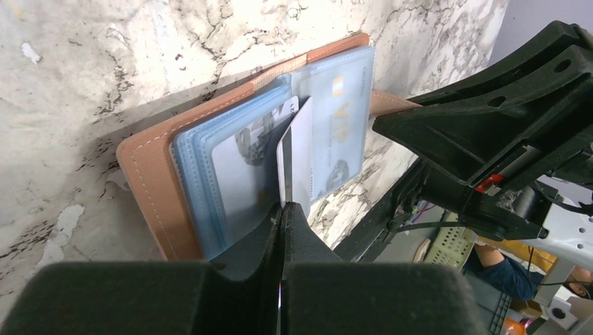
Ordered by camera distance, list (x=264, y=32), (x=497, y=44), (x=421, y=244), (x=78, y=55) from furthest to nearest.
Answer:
(x=421, y=244) → (x=497, y=44) → (x=264, y=32) → (x=78, y=55)

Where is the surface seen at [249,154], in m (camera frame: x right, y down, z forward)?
(-0.021, -0.007, 0.128)

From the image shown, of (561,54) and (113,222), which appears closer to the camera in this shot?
(113,222)

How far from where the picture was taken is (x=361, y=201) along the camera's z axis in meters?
0.30

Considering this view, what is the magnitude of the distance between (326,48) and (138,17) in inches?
3.84

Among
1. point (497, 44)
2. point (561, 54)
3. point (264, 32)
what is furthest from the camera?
point (497, 44)

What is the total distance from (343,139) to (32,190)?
6.01 inches

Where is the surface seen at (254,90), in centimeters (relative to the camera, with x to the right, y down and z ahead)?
(-1.9, -3.5, 13.0)

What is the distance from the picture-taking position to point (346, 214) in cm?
28.4

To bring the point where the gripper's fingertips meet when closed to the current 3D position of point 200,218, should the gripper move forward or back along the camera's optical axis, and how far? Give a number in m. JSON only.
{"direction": "back", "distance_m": 0.031}

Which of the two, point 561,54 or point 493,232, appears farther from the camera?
point 493,232

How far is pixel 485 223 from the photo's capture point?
0.37m

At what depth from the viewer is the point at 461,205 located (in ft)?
1.32

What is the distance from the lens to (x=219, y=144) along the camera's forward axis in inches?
4.42

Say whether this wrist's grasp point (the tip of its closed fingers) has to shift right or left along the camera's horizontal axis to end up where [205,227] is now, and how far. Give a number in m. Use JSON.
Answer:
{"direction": "left", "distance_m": 0.031}

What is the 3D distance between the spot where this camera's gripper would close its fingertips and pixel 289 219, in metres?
0.03

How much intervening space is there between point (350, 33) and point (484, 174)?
0.433 feet

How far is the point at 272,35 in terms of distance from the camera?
0.432 ft

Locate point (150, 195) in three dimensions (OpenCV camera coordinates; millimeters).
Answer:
(-51, 8, 104)

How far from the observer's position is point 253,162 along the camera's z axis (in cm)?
13.2

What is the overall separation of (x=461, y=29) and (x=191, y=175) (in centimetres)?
36.5

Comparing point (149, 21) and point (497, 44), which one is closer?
point (149, 21)

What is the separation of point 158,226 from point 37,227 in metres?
0.03

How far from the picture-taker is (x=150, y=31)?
0.09m

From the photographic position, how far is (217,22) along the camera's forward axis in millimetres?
110

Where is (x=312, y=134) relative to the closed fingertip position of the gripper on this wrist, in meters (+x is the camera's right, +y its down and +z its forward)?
(0.014, -0.039, 0.017)

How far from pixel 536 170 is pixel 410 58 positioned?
13.2 centimetres
